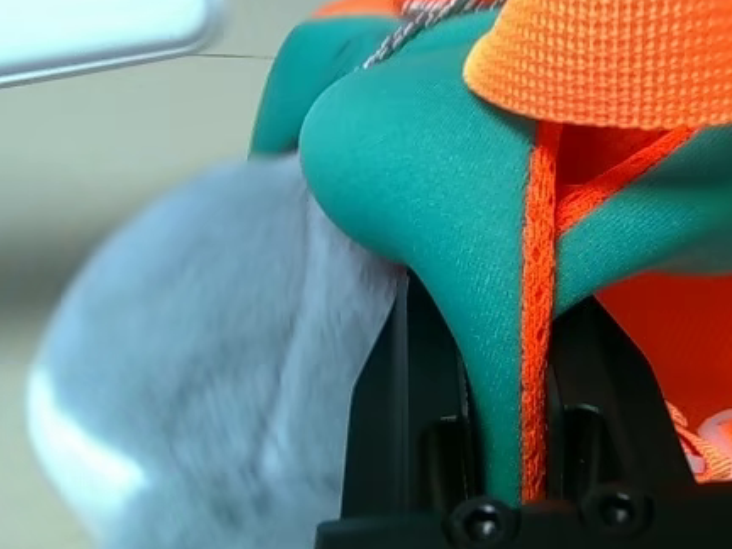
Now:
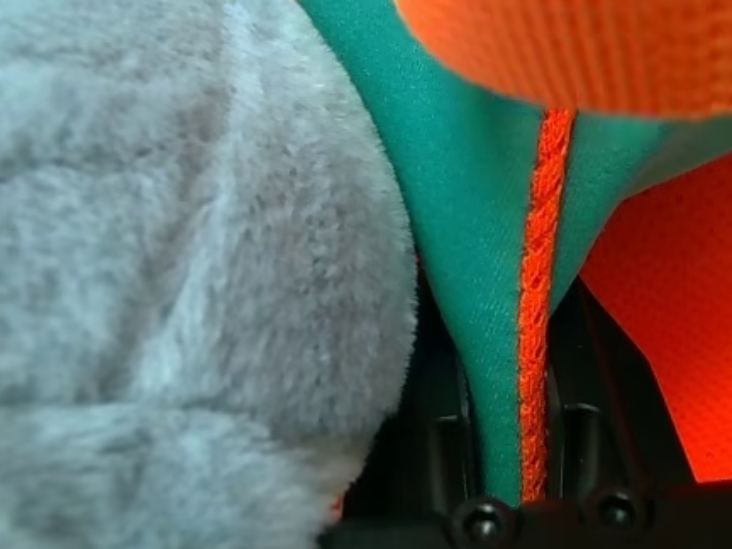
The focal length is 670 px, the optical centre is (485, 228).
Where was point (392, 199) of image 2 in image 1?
hidden
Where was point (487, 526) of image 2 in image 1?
on the gripper
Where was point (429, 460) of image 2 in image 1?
on the gripper
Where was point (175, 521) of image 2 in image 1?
out of view
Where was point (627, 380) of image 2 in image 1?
on the gripper
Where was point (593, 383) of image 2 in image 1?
on the gripper
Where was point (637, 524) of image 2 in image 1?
on the gripper
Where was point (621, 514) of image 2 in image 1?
on the gripper
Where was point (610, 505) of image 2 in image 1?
on the gripper
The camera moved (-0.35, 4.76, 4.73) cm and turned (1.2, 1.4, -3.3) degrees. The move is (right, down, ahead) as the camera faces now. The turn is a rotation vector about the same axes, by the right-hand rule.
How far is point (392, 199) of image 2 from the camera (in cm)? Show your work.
Match in image 1: hidden, so can't triangulate
Depth by eye: about 9.3 cm
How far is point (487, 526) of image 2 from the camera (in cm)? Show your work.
Match in image 1: it moves with the camera, so can't triangulate
Depth by eye: about 6.9 cm
